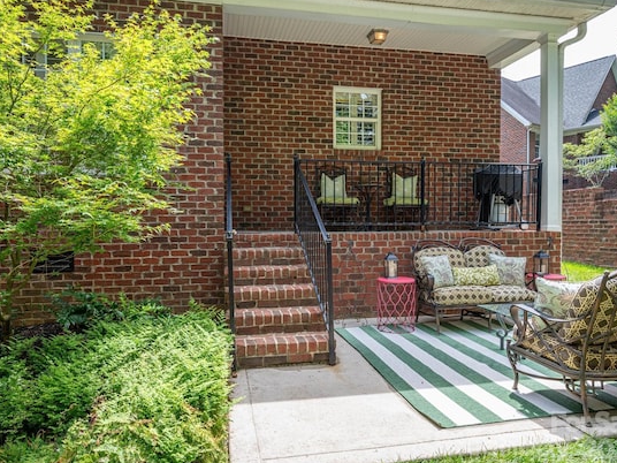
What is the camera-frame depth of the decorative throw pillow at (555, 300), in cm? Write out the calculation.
Edges: (534, 283), (583, 283)
Real span across the line of sight ≈ 32.4 cm
Apparent span = 583 - 534 = 49 px
Focal length ≈ 430 px
Depth = focal length · real span / apparent span = 430 · 32.4 / 49 = 284.3 cm
